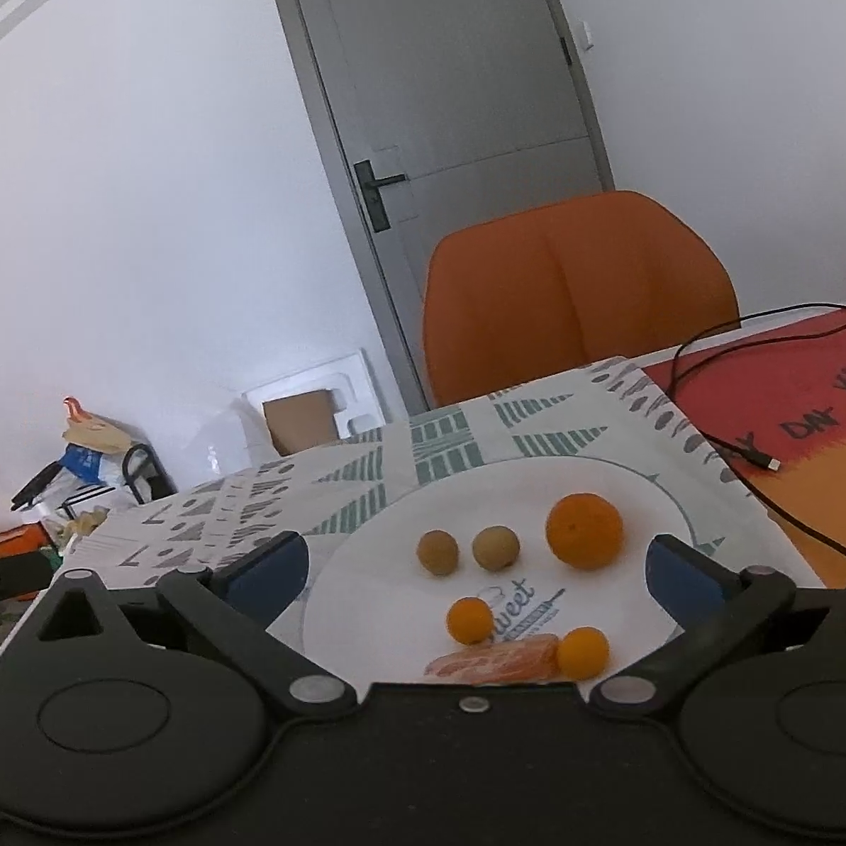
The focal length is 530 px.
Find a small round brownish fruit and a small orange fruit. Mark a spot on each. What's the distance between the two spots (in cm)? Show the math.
Small round brownish fruit: at (496, 548), depth ≈ 29.5 cm
Small orange fruit: at (583, 525), depth ≈ 27.1 cm
Gap in the image plane ≈ 4.8 cm
Depth gap = 29.5 - 27.1 = 2.4 cm
Straight-line distance = √(gap in the image plane² + depth gap²) = √(4.8² + 2.4²) = 5.4 cm
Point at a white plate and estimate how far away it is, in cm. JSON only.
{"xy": [374, 609], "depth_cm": 28.1}
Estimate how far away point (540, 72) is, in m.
1.456
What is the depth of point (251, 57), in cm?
132.1
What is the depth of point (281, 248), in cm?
157.6
